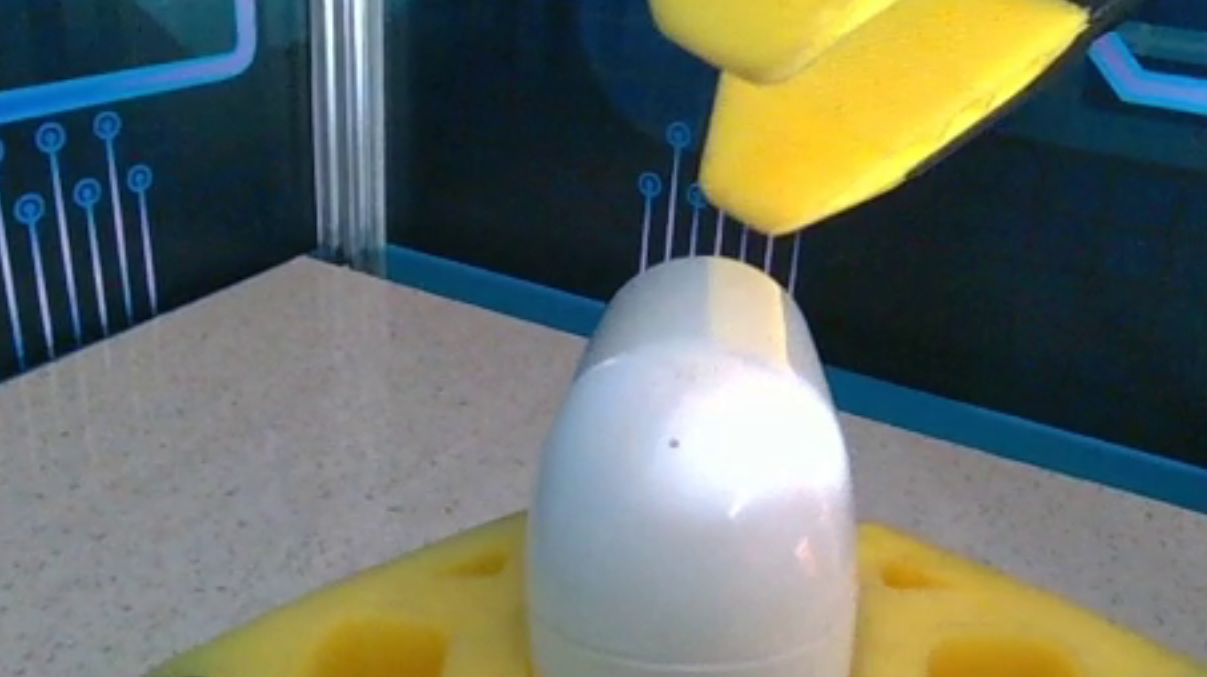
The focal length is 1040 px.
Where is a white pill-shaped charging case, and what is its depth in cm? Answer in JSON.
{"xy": [694, 550], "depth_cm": 5.7}
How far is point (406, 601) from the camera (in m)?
0.071
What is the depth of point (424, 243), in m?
0.821
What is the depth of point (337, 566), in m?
0.455
